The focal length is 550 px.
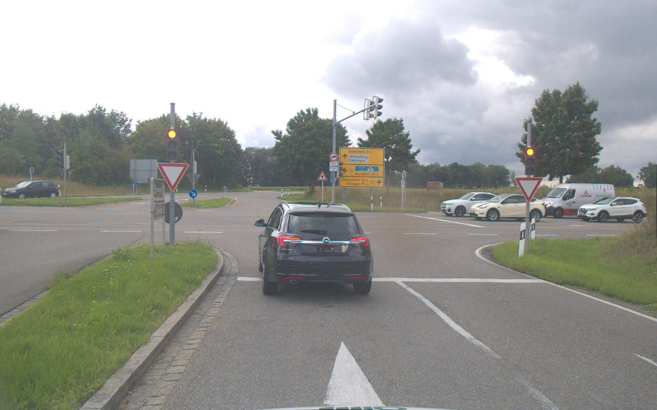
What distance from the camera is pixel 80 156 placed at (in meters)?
62.9

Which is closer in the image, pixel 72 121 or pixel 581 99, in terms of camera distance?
pixel 581 99

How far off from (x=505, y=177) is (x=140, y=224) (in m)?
15.5

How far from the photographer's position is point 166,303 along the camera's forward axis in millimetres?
7038

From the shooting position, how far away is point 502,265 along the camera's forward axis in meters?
14.0

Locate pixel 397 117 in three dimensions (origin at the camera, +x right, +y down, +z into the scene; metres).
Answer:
(6.73, -8.49, 58.48)

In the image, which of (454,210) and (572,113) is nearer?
(454,210)

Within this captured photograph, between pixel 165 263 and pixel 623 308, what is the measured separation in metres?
7.67

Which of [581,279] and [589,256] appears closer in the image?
[581,279]

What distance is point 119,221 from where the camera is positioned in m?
25.6

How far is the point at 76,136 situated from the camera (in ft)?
218

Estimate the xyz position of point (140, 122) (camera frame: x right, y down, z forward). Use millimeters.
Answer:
(-26967, -10501, 77065)

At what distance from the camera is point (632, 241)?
52.6 ft

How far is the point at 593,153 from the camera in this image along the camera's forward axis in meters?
51.6

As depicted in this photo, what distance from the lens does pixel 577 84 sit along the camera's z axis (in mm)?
51259

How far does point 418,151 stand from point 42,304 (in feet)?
177

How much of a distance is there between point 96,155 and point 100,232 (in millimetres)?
50192

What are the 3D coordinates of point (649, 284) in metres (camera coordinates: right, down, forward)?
(6.35, 1.58, 11.09)

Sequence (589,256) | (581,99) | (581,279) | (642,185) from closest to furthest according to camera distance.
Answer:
(581,279) → (589,256) → (581,99) → (642,185)

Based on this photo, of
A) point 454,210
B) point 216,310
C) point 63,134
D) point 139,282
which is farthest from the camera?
point 63,134

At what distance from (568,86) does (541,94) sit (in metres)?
2.56

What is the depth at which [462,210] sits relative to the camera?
37.1 meters

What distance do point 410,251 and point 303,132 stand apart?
5681 centimetres
